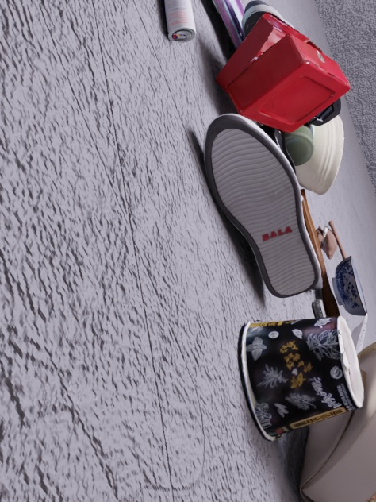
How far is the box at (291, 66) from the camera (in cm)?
102.6
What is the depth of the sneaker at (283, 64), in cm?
117.2
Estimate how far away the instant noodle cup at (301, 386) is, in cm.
82.7
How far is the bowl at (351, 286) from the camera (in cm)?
132.5
